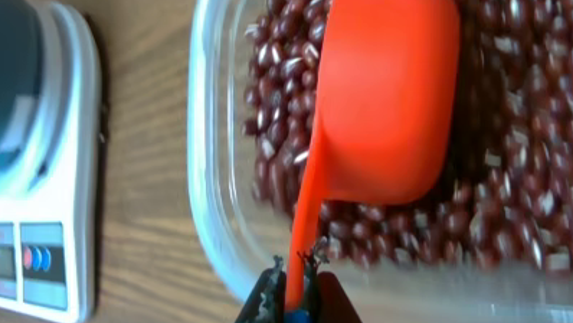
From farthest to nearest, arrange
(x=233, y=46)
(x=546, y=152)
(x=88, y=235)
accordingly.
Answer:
1. (x=88, y=235)
2. (x=233, y=46)
3. (x=546, y=152)

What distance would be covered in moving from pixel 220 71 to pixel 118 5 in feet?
0.726

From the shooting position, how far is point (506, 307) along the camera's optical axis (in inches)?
5.51

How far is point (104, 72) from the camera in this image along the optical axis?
0.326m

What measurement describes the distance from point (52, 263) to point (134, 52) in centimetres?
14.2

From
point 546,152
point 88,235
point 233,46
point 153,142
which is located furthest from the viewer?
point 88,235

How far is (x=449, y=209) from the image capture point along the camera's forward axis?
126 mm

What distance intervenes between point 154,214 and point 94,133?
0.253 ft

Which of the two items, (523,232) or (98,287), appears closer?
(523,232)

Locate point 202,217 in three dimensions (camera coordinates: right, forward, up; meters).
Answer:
(-0.023, 0.130, -0.015)

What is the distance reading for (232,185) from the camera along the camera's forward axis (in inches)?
5.42

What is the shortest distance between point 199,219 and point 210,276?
0.114 m

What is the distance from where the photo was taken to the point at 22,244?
0.337 metres

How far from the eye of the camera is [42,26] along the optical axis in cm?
30.2

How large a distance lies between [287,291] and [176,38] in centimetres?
22.1

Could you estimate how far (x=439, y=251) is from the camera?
128mm

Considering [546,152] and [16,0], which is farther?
[16,0]

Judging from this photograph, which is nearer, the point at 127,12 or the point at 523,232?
the point at 523,232

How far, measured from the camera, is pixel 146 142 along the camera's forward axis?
0.283 meters

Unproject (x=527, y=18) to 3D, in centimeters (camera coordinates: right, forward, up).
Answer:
(6.2, 11.5, 3.7)

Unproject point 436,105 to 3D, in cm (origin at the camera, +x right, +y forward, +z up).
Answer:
(3.3, 10.1, 1.2)

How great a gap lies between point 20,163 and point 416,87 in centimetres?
28.4

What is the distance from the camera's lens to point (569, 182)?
10.9cm
